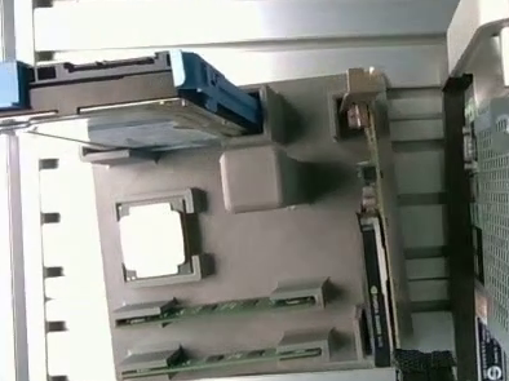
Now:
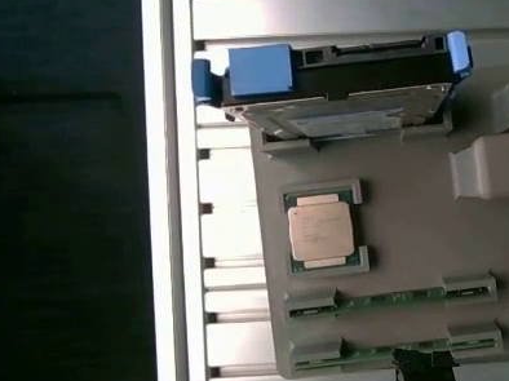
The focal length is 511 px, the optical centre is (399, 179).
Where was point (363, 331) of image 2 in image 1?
[200, 339]
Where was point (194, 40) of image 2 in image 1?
[36, 51]
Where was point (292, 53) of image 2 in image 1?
[22, 69]
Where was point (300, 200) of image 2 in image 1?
[132, 210]
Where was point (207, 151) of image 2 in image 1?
[54, 161]
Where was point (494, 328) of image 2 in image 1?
[323, 337]
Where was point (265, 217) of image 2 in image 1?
[102, 226]
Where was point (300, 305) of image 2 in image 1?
[128, 314]
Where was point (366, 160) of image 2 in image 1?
[199, 170]
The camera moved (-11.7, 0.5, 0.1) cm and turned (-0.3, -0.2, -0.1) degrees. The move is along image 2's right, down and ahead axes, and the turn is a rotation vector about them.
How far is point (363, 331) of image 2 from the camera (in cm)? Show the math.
In image 1: (200, 339)
Lens distortion: small
Corrected for the turn = (200, 339) rotated by (0.3, 0.2, 0.1) degrees = (202, 336)
Parallax in x = 202 - 363 = -161 px
Pixels from centre = 202 - 399 = -197 px
Depth = (focal length * move right - pixels from centre * move ahead) / parallax = (511 * (-11.7) - (-197) * 0.1) / (-161) = (-5978.7 - (-19.7)) / (-161) = -5959 / (-161) = 37.0 cm
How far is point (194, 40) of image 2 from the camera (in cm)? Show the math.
In image 1: (36, 51)
Lens distortion: too large to triangulate
Depth by eye ≈ 37.6 cm
